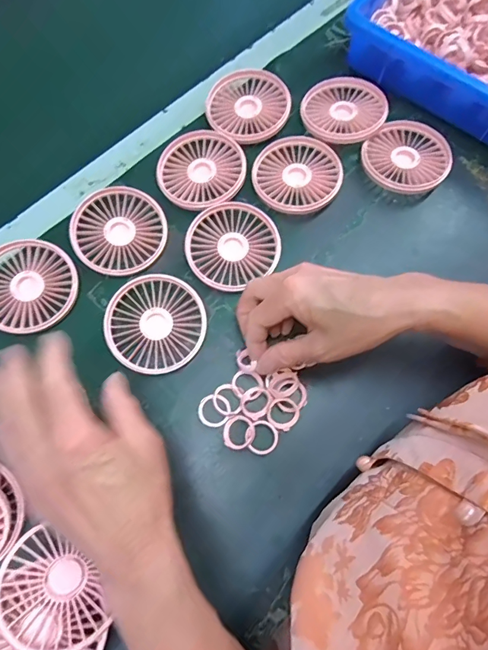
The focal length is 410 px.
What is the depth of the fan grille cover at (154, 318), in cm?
37.2
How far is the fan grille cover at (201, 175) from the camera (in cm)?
42.1
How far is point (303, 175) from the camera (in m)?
0.411
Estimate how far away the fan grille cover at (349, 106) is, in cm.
43.9
